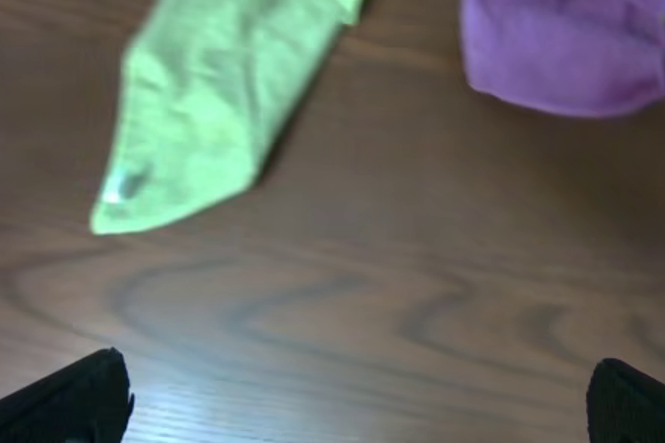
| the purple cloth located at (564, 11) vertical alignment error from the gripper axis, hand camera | Up: 63 millimeters |
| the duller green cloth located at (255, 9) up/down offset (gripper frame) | Up: 63 millimeters |
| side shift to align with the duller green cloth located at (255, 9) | Left: 80 millimeters |
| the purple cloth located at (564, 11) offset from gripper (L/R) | Right: 161 millimeters |
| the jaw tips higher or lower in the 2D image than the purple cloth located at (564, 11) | Lower |
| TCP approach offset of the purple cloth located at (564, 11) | 334 millimeters |
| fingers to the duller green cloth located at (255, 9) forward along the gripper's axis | 336 millimeters |
